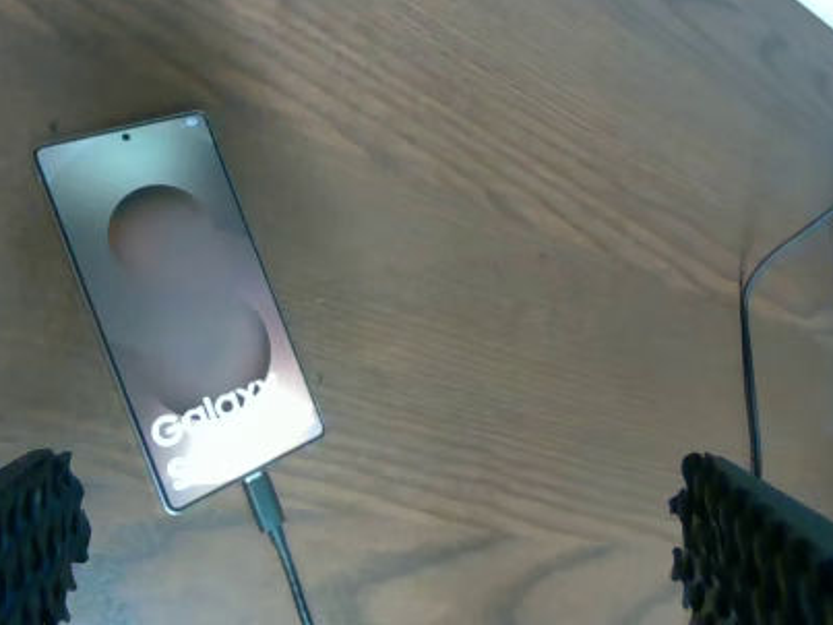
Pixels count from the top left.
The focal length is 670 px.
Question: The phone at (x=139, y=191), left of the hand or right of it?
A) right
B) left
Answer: B

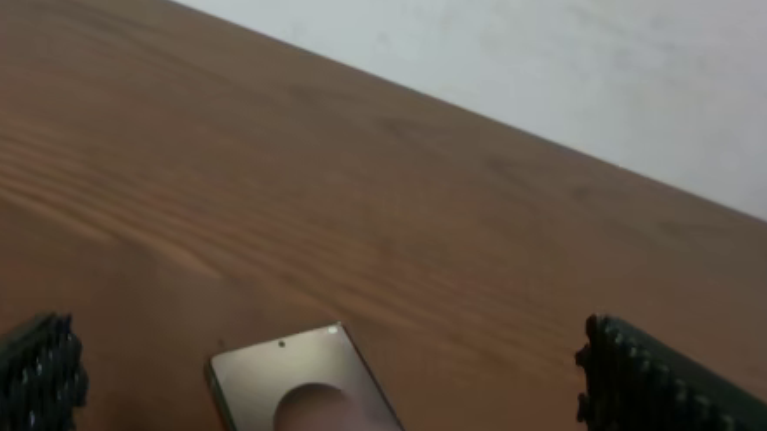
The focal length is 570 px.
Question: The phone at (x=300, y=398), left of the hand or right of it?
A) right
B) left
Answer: B

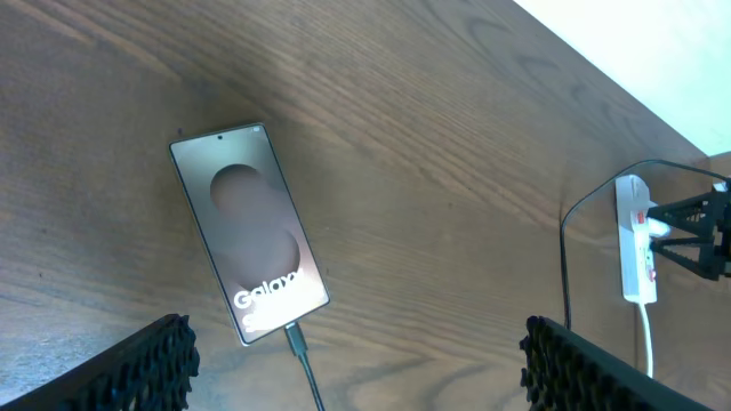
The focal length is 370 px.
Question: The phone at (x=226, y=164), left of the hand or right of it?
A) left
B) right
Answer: A

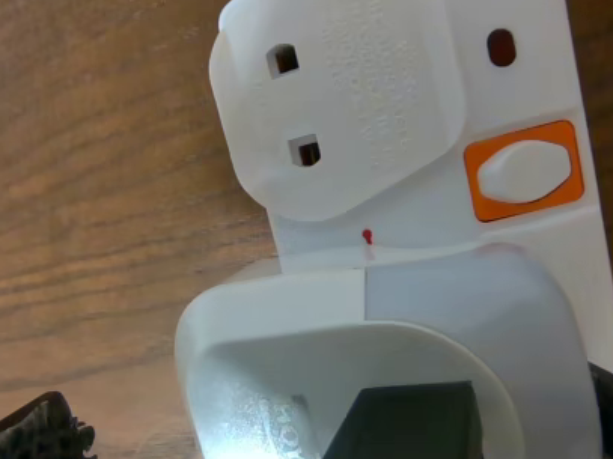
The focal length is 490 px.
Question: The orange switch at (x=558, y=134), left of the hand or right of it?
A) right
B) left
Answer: A

